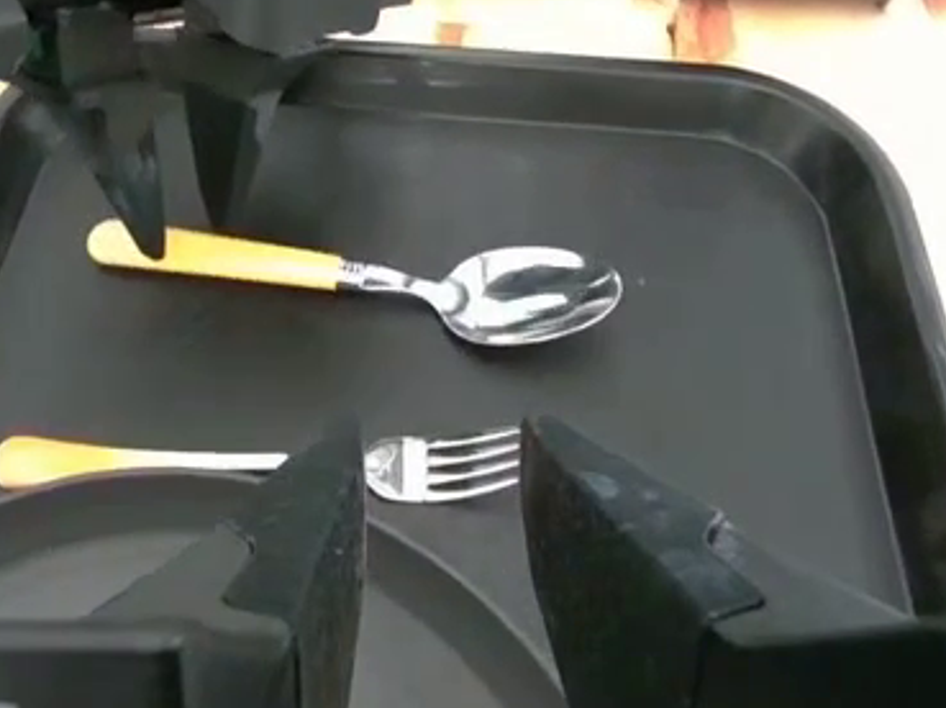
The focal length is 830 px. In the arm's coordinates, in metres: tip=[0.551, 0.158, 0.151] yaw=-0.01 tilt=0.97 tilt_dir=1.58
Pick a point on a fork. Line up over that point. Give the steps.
Fork: at (457, 468)
Spot straight below the gripper: (425, 672)
Gap right in the image: about 0.012 m
Gap up in the image: about 0.061 m
Image right, in the arm's axes = (cos(yaw), sin(yaw)) = (cos(-0.01), sin(-0.01)) = (1.000, -0.010)
Image up, in the arm's axes = (-sin(yaw), cos(yaw)) = (0.010, 1.000)
Move = gap right * image right + gap up * image up = 0.012 * (1.000, -0.010) + 0.061 * (0.010, 1.000) = (0.013, 0.061) m
New position = tip + move = (0.551, 0.158) + (0.013, 0.061) = (0.564, 0.219) m
Length of the move = sqrt(0.013^2 + 0.061^2) = 0.062 m
Lined up before the move (within 0.02 m)? 0.062 >= 0.02, so no
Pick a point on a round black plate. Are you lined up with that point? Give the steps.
Round black plate: at (457, 696)
Spot straight below the gripper: (425, 672)
Gap right in the image: about 0.009 m
Gap up in the image: about -0.006 m
Image right, in the arm's axes = (cos(yaw), sin(yaw)) = (cos(-0.01), sin(-0.01)) = (1.000, -0.010)
Image up, in the arm's axes = (-sin(yaw), cos(yaw)) = (0.010, 1.000)
Move = gap right * image right + gap up * image up = 0.009 * (1.000, -0.010) + (-0.006) * (0.010, 1.000) = (0.009, -0.006) m
New position = tip + move = (0.551, 0.158) + (0.009, -0.006) = (0.560, 0.152) m
Length of the move = sqrt(0.009^2 + (-0.006)^2) = 0.011 m
Lined up (within 0.02 m)? 0.011 < 0.02, so yes
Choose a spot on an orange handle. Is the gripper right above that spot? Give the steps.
Orange handle: at (206, 255)
Spot straight below the gripper: (425, 672)
Gap right in the image: about -0.076 m
Gap up in the image: about 0.141 m
Image right, in the arm's axes = (cos(yaw), sin(yaw)) = (cos(-0.01), sin(-0.01)) = (1.000, -0.010)
Image up, in the arm's axes = (-sin(yaw), cos(yaw)) = (0.010, 1.000)
Move = gap right * image right + gap up * image up = -0.076 * (1.000, -0.010) + 0.141 * (0.010, 1.000) = (-0.075, 0.142) m
New position = tip + move = (0.551, 0.158) + (-0.075, 0.142) = (0.476, 0.300) m
Length of the move = sqrt((-0.075)^2 + 0.142^2) = 0.161 m
Lined up (within 0.02 m)? 0.161 >= 0.02, so no
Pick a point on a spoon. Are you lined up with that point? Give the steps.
Spoon: at (519, 296)
Spot straight below the gripper: (425, 672)
Gap right in the image: about 0.037 m
Gap up in the image: about 0.122 m
Image right, in the arm's axes = (cos(yaw), sin(yaw)) = (cos(-0.01), sin(-0.01)) = (1.000, -0.010)
Image up, in the arm's axes = (-sin(yaw), cos(yaw)) = (0.010, 1.000)
Move = gap right * image right + gap up * image up = 0.037 * (1.000, -0.010) + 0.122 * (0.010, 1.000) = (0.038, 0.122) m
New position = tip + move = (0.551, 0.158) + (0.038, 0.122) = (0.589, 0.280) m
Length of the move = sqrt(0.038^2 + 0.122^2) = 0.128 m
Lined up (within 0.02 m)? 0.128 >= 0.02, so no
